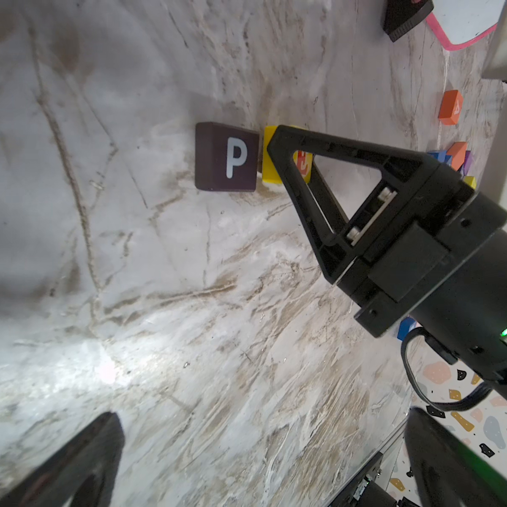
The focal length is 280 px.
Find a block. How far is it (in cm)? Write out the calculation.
Location: (227, 146)
Endpoints: (195, 156), (258, 157)
Size in the image = sqrt((258 - 195)^2 + (157 - 156)^2) = 63 px
Physical size ≈ 3.3 cm
Depth = focal length * physical size / size in the image = 280 * 3.3 / 63 = 14.7 cm
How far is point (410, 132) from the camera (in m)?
0.307
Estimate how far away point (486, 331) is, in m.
0.118
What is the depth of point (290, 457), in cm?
30.8
